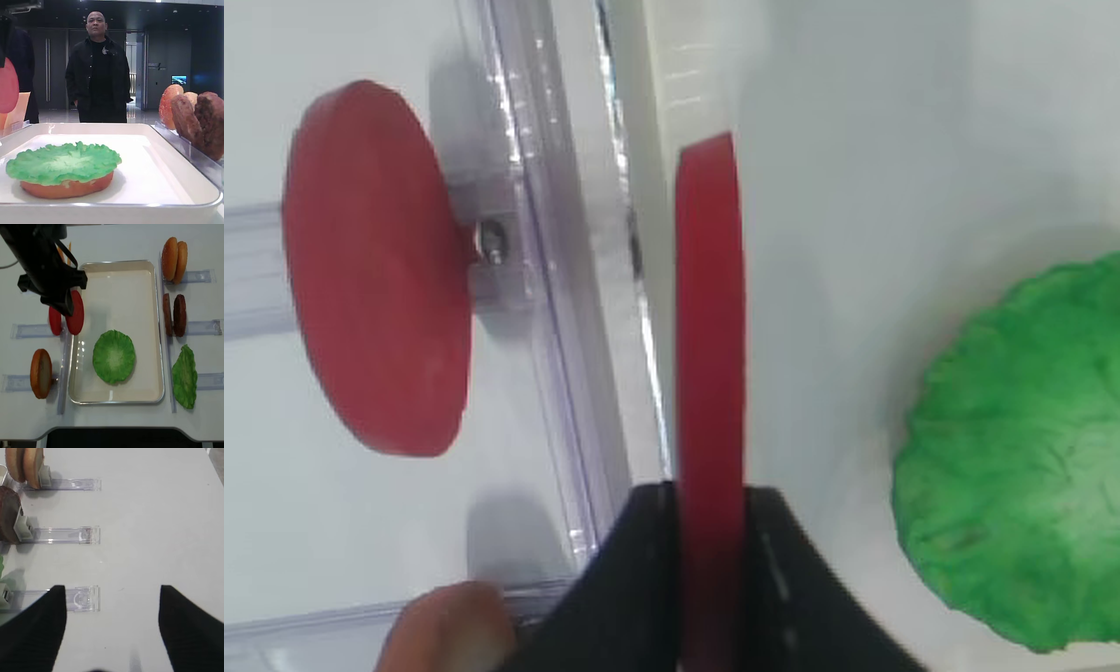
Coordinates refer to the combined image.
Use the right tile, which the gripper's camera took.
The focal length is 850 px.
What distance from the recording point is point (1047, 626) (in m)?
0.252

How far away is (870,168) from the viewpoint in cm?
22.4

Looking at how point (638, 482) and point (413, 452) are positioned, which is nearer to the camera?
point (413, 452)

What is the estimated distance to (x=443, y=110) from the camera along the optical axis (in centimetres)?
22.1

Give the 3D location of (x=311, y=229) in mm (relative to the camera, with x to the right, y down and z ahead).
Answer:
(-62, -18, 150)

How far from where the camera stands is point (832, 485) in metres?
0.259

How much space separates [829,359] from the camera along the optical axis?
244mm

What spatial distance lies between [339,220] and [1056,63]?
0.567 feet

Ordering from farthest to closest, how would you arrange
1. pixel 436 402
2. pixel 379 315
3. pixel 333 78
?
pixel 333 78, pixel 436 402, pixel 379 315

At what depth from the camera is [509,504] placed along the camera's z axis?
26.3cm

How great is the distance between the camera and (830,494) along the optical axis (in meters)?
0.260

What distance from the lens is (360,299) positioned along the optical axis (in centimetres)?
15.8

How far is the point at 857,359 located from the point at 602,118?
3.84 inches

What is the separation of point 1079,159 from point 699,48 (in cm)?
10.3

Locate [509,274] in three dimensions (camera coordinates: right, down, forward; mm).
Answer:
(-44, -17, 235)

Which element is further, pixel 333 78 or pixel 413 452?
pixel 333 78

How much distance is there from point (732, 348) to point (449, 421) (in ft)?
0.384
